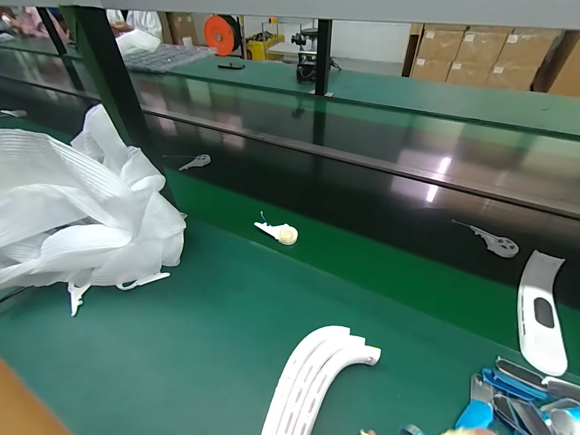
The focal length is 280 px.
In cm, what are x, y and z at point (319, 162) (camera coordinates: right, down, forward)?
(14.2, -27.4, 140.8)

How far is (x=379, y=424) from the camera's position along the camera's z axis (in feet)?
1.23

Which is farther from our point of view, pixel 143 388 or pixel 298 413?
pixel 143 388

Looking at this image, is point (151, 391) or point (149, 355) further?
point (149, 355)

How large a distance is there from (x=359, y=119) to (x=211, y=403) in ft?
7.22

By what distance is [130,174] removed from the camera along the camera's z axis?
1.744ft

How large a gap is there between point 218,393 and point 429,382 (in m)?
0.29

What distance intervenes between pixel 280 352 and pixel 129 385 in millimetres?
225

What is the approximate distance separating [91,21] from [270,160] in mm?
982

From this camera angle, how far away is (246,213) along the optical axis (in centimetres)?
62.7

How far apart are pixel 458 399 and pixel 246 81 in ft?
5.92

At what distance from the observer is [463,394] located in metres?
0.38

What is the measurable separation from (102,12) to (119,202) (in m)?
0.28

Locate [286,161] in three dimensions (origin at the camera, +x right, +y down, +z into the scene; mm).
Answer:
(-18, -272, 1370)

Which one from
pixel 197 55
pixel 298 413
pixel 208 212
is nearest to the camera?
pixel 298 413

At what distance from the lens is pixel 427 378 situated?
0.40 m

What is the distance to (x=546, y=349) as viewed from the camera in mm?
418

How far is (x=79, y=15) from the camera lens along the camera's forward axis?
15.10 inches

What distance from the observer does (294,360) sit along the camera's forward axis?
1.223ft

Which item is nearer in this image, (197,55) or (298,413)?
(298,413)

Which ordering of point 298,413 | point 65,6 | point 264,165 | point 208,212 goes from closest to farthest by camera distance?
point 298,413, point 65,6, point 208,212, point 264,165

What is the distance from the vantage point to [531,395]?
375 mm

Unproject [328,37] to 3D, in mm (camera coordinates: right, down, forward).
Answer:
(142, -663, 1052)
